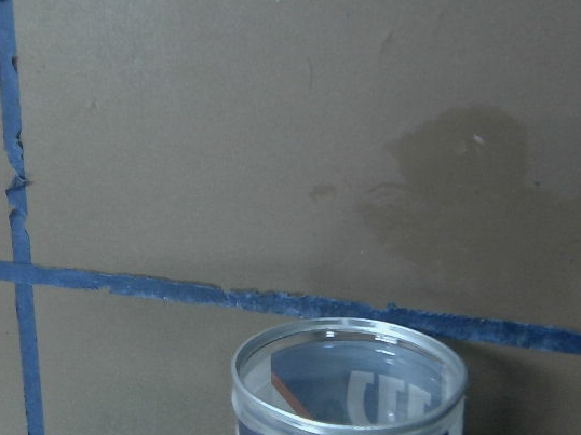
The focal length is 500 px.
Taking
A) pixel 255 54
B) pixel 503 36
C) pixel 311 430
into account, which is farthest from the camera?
pixel 255 54

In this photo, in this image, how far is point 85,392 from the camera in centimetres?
24.5

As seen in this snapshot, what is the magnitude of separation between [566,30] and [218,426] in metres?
0.213

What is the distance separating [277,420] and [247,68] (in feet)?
0.421

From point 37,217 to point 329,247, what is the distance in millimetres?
137

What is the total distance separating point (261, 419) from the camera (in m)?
0.150

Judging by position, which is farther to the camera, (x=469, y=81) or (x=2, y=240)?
(x=2, y=240)

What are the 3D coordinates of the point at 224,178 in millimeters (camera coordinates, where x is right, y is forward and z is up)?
(-27, 207, 16)

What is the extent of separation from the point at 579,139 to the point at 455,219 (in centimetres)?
5.0

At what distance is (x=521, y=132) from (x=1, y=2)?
220 millimetres

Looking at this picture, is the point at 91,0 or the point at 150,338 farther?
the point at 150,338

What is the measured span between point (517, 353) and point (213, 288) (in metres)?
0.125

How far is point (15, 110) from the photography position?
223 mm

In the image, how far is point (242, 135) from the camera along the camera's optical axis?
0.664ft

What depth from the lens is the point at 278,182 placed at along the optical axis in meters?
0.203

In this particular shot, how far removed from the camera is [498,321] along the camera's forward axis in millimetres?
194

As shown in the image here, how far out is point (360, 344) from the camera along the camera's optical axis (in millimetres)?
197

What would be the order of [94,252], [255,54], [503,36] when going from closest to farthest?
[503,36]
[255,54]
[94,252]

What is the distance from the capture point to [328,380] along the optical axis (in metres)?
0.197

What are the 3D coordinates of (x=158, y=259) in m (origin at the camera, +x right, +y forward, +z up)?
(-0.059, 0.222, -0.019)

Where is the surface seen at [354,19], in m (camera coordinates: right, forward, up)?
(0.024, 0.185, 0.073)

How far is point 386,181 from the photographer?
19.3 cm
